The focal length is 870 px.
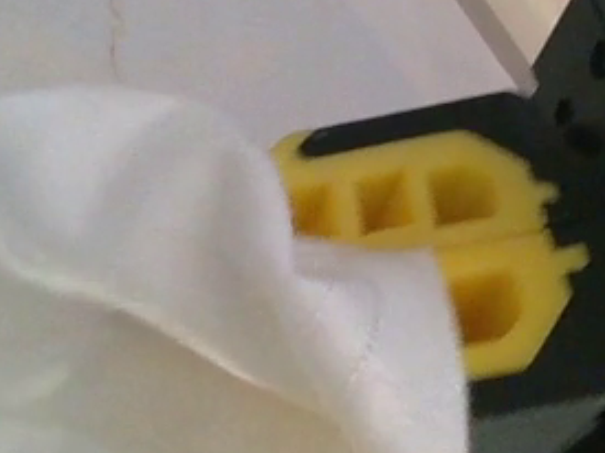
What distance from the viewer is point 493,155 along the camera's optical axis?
0.417 feet

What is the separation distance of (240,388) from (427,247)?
0.104ft

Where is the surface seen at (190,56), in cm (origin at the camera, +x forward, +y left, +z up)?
(43.0, 5.3, 8.3)

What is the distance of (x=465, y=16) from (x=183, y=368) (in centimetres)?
53.8

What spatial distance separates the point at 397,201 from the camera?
12.8 centimetres

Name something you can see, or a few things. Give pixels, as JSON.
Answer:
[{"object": "t-shirt", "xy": [47, 333]}]

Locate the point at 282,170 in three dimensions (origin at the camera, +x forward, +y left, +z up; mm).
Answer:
(130, 3, 8)

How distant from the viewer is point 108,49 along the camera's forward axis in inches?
15.67

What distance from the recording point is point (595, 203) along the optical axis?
124 millimetres

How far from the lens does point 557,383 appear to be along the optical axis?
107 mm

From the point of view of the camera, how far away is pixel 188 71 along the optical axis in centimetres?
42.5

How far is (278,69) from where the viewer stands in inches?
18.35

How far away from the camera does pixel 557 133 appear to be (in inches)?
5.15
